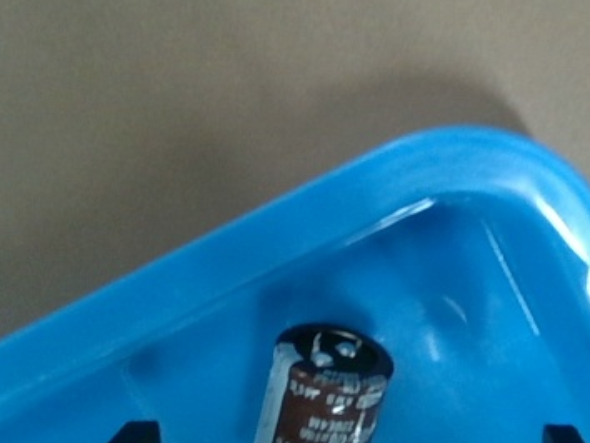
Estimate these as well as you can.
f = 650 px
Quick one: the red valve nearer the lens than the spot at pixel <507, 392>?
No red valve in view
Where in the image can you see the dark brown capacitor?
<317, 432>
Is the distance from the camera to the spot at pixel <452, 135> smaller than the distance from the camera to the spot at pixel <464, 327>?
Yes
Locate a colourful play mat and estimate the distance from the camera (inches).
Not in frame
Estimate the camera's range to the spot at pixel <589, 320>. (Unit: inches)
5.6
